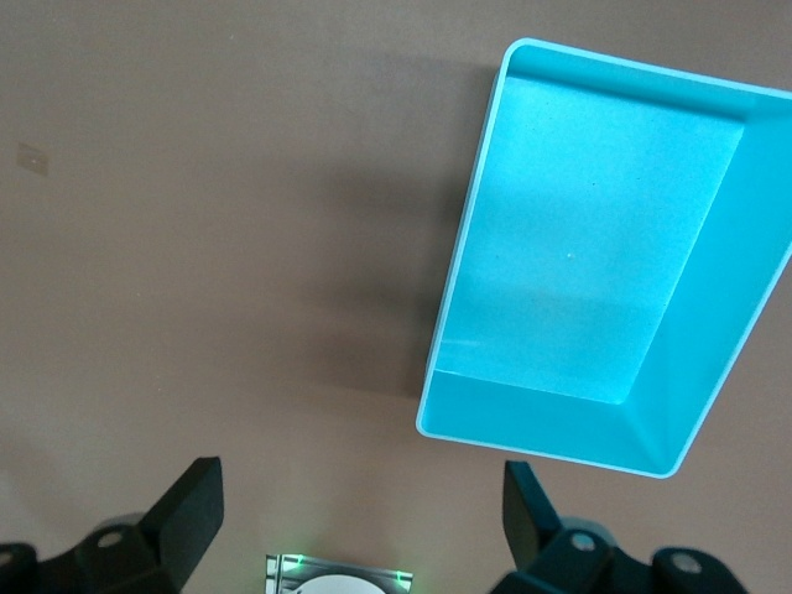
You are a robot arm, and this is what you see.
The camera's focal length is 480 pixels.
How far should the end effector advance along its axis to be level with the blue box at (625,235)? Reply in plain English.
11.8in in the pointing direction.
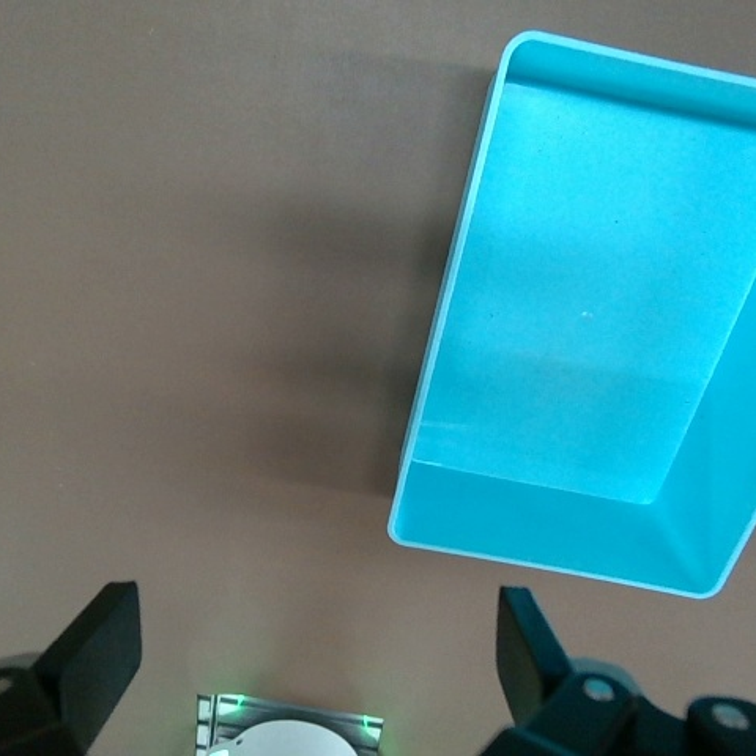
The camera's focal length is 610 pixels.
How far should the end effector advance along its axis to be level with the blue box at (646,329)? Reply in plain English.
12.1in in the pointing direction.
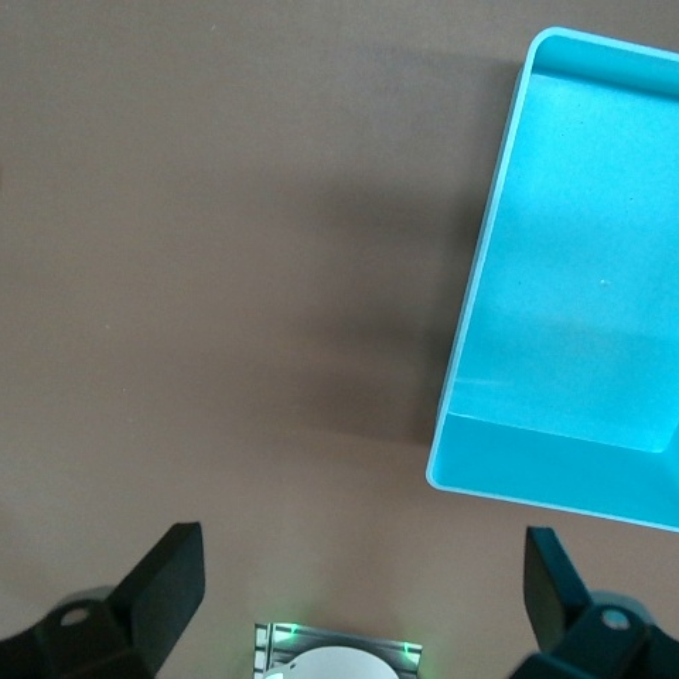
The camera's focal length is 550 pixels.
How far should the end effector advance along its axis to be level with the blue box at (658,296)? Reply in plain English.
12.1in in the pointing direction.
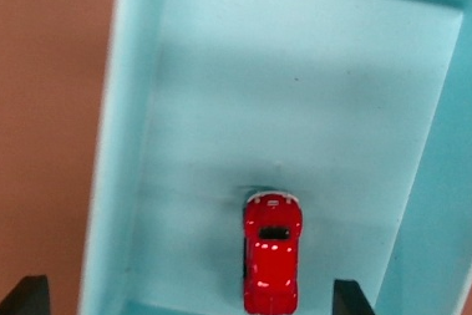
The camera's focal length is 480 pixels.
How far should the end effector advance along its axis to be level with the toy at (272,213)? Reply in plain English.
7.8in in the pointing direction.
